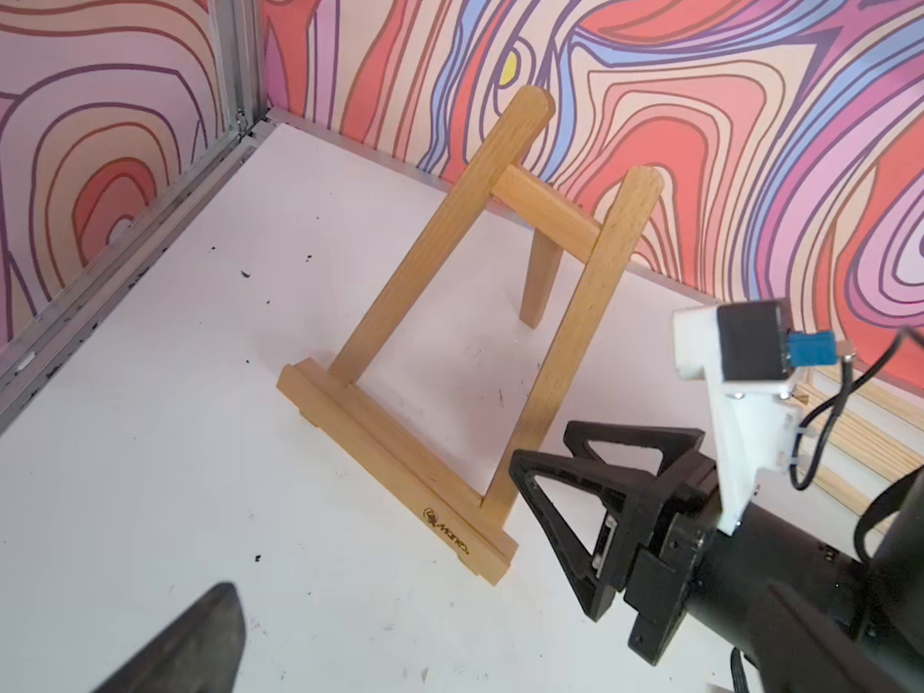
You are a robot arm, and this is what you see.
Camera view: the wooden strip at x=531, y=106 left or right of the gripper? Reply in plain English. Horizontally, the wooden strip at x=531, y=106 is offset from the gripper to the right.
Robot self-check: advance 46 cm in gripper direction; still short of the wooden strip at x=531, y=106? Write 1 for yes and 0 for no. 0
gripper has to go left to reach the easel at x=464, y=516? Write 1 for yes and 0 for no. 1
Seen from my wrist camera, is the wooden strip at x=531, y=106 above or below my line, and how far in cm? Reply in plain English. From the hand camera's perspective, the wooden strip at x=531, y=106 is offset from the gripper centerline by 6.0 cm up.
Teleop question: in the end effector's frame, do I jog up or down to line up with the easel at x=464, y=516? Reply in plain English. In the gripper's own frame, the vertical direction toward the easel at x=464, y=516 is down.
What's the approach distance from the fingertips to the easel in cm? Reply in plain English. For the fingertips to be even with the easel, the arm must advance 18.2 cm.
